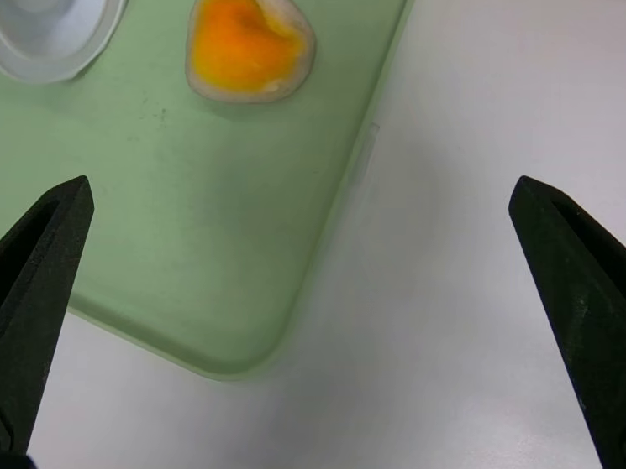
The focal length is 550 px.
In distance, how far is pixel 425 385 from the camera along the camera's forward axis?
0.246 m

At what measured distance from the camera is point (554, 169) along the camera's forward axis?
0.821 feet

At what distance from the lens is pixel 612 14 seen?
0.256 metres

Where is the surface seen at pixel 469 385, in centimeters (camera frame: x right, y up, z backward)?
(6.6, -6.4, -24.3)

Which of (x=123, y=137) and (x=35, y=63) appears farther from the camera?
(x=123, y=137)

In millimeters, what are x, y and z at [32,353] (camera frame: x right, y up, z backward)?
(-47, -20, -86)

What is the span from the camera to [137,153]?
284mm

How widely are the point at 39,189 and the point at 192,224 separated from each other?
0.097 meters

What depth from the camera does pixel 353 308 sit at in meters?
0.256

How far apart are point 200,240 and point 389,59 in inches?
5.03

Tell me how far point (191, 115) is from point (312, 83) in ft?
0.215

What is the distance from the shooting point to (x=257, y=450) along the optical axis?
25.4cm

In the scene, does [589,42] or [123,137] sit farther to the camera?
[123,137]

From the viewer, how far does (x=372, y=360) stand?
25.1 centimetres

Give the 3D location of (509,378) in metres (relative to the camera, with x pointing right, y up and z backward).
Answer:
(0.082, -0.061, -0.241)

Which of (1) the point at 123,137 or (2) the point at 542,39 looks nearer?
(2) the point at 542,39

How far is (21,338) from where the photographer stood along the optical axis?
82 mm

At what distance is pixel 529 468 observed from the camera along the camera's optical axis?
0.770ft

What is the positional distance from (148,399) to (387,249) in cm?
13.9
